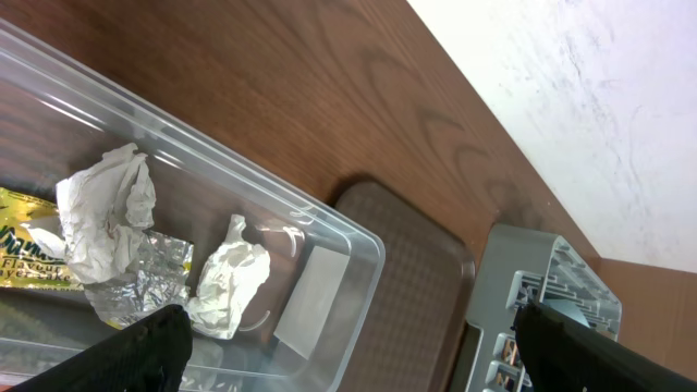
Looking down the gripper's axis, the fingertips are behind the yellow-green wrapper @ [29, 270] by 4 inches.
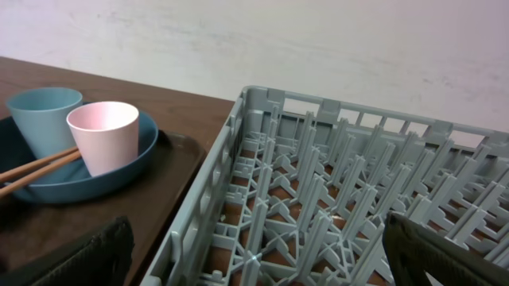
Looking down the gripper's axis, the fingertips are behind the blue cup @ [48, 99] by 10 inches.
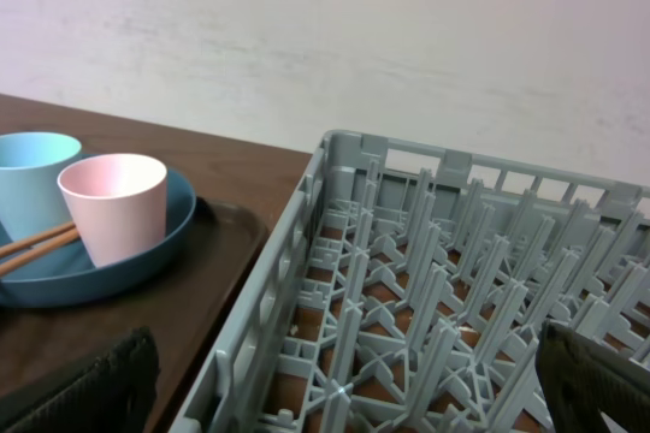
Looking down the gripper's axis, the fingertips are behind the blue cup @ [9, 182] by 8 inches.
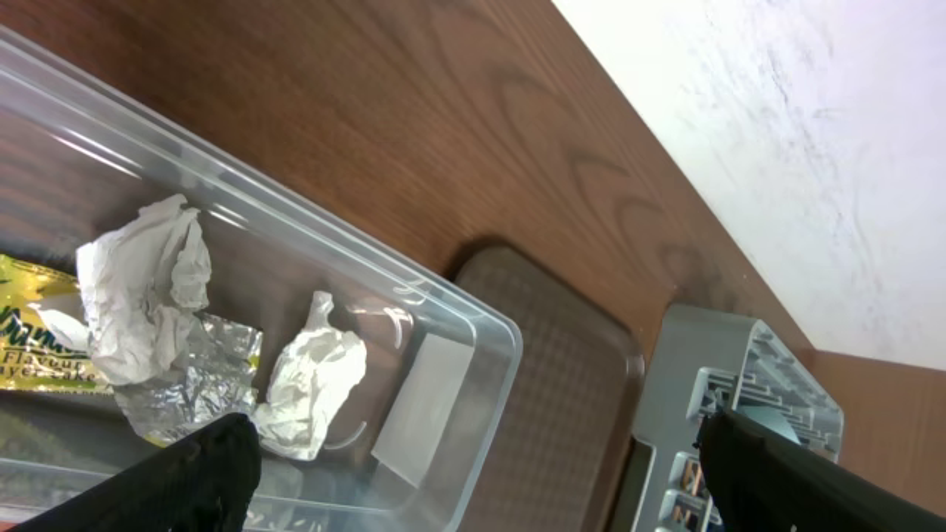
Looking down the gripper's axis, the fingertips are behind the yellow-green wrapper @ [40, 367] by 4 inches.
